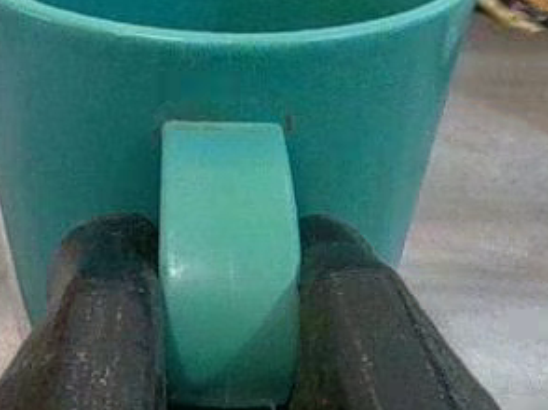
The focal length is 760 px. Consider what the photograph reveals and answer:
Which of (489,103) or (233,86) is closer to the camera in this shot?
(233,86)

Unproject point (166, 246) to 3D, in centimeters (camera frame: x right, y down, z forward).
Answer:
(-1.2, 0.5, 8.1)

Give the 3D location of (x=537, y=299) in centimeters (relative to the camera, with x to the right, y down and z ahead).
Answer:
(7.9, 2.9, 24.6)

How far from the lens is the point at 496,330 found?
228 mm

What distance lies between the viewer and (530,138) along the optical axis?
34.8 cm

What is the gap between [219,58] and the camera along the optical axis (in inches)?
3.61

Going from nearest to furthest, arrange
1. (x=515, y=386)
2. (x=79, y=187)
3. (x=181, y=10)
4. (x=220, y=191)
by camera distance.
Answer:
(x=220, y=191) → (x=79, y=187) → (x=181, y=10) → (x=515, y=386)

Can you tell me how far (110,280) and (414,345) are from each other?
3.0cm

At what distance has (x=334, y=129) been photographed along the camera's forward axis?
0.341ft

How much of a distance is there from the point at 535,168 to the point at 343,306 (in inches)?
10.59

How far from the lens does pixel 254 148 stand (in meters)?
0.094

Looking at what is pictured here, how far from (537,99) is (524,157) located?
0.221 ft

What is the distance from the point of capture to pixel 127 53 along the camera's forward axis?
9.2 centimetres

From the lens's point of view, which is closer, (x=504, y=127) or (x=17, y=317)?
(x=17, y=317)

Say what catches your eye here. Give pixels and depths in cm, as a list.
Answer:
- teal mug (217, 118): 9.7 cm

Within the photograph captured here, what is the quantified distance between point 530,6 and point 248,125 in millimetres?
459

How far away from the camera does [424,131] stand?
4.89 inches

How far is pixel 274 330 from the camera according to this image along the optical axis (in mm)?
78
